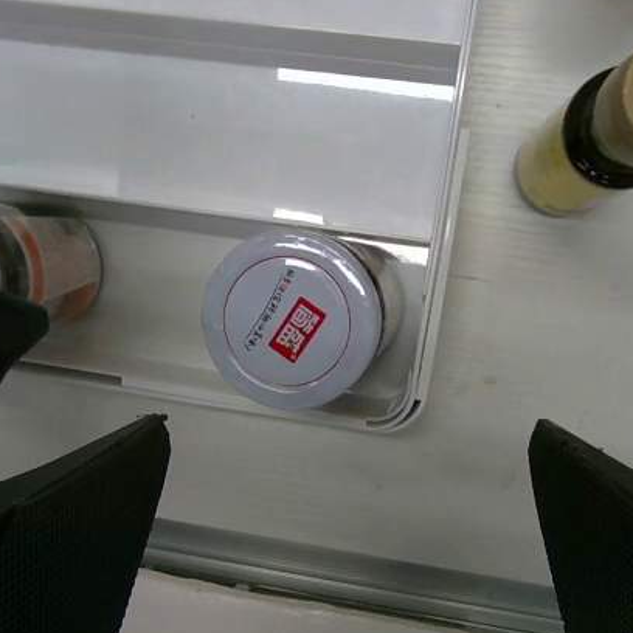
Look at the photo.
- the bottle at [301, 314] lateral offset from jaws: Left 1.8 cm
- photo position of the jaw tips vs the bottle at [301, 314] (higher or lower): Lower
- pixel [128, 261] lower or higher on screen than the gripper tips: Higher
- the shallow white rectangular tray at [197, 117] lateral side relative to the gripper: Left
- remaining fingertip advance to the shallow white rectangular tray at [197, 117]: 19.7 cm
